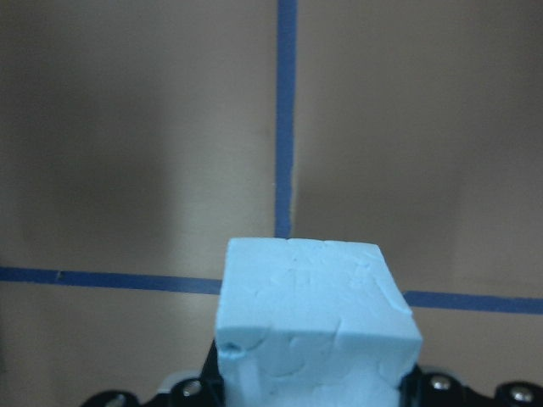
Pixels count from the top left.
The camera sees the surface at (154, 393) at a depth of 25.9 centimeters.
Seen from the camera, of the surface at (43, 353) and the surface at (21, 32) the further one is the surface at (43, 353).
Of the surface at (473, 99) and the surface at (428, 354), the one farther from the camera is the surface at (428, 354).
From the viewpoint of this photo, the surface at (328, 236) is 22.1 centimeters away.
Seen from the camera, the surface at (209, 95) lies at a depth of 21.0 centimeters.
